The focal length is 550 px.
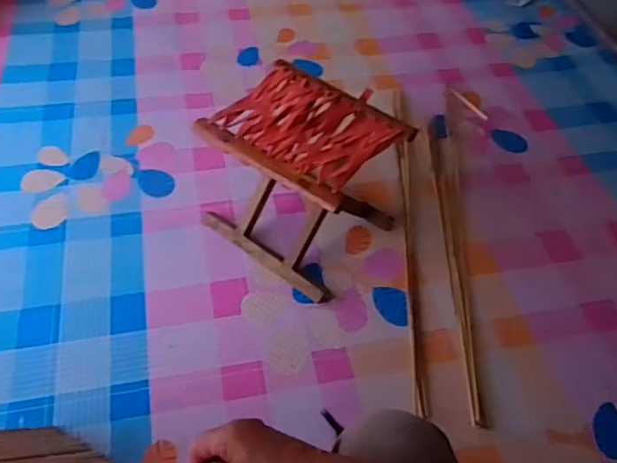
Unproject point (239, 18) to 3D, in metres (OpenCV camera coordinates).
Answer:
(-0.188, -0.578, 1.494)

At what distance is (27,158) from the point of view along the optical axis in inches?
44.57

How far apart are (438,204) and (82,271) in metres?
0.693

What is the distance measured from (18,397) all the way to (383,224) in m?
0.693

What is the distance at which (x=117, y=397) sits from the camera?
33.32 inches

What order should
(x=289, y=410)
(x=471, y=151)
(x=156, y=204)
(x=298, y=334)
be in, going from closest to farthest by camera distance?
1. (x=289, y=410)
2. (x=298, y=334)
3. (x=156, y=204)
4. (x=471, y=151)

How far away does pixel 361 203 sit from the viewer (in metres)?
1.084

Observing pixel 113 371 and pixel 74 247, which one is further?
pixel 74 247

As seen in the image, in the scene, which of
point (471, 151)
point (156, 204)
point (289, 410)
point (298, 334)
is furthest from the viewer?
point (471, 151)

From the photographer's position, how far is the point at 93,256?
0.999 metres

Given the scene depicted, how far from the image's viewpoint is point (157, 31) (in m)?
1.429

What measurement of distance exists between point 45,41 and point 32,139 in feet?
1.163

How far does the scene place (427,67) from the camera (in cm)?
146.0

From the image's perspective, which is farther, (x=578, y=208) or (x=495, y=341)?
(x=578, y=208)

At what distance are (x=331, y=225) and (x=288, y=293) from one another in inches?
7.10

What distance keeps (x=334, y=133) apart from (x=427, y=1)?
0.930 m

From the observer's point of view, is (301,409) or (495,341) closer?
(301,409)

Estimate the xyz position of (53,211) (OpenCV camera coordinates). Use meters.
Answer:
(-0.497, -0.038, 1.058)

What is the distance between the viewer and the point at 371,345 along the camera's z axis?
36.44 inches

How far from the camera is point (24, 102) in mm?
1241

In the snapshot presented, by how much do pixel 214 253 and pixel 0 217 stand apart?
0.424 m

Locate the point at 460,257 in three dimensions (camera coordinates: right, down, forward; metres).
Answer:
(0.284, 0.048, 1.040)

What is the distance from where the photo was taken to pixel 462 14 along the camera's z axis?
152.3 centimetres
